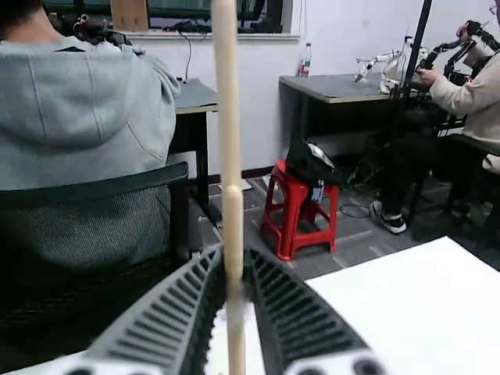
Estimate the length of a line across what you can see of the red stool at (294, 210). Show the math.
True size ≈ 37.4 cm
Edge pixels: (265, 209), (336, 213)
Size in the image = √((336 − 265)² + (213 − 209)²) = 71 px
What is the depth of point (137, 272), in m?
0.749
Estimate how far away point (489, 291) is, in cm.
56.9
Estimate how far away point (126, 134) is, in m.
0.647
